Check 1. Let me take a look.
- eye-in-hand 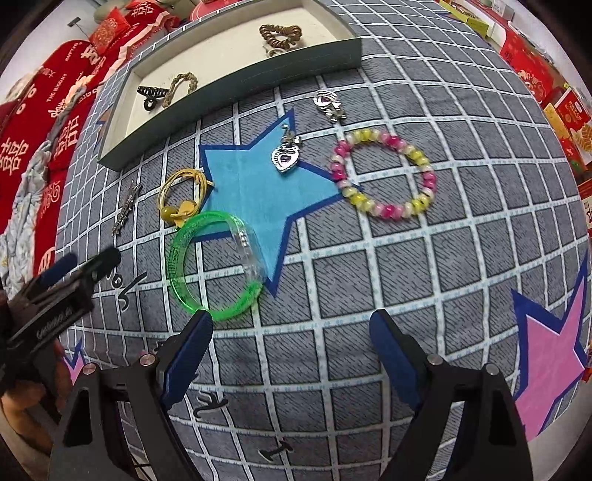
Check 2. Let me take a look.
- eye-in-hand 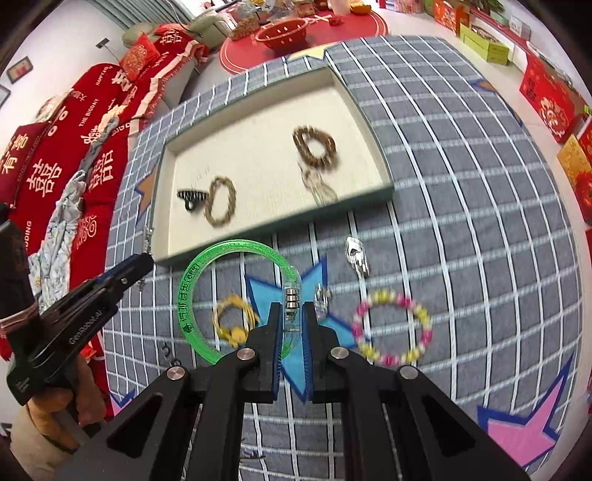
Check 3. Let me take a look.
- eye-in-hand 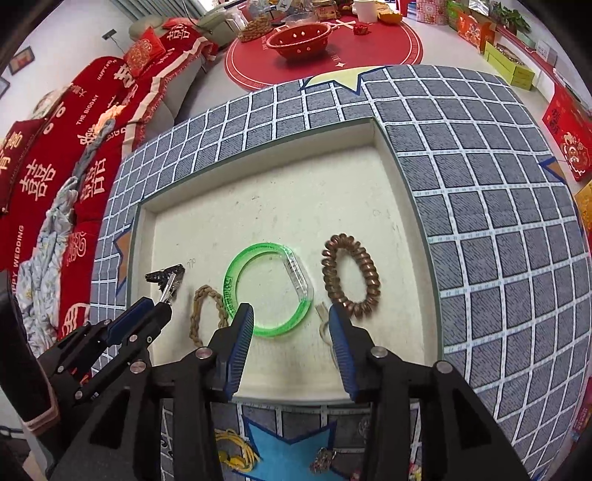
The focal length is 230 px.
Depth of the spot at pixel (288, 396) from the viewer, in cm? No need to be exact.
Maybe 13 centimeters.
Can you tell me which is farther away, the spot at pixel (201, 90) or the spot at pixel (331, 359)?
The spot at pixel (201, 90) is more distant.
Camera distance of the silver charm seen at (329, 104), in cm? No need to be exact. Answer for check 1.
The camera is 15 centimeters from the silver charm seen at (329, 104).
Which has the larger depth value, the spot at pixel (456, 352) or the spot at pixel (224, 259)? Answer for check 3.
I think the spot at pixel (224, 259).
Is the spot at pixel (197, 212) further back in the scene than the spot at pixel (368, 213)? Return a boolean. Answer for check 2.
true
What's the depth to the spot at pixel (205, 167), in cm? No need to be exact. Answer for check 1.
The depth is 17 centimeters.
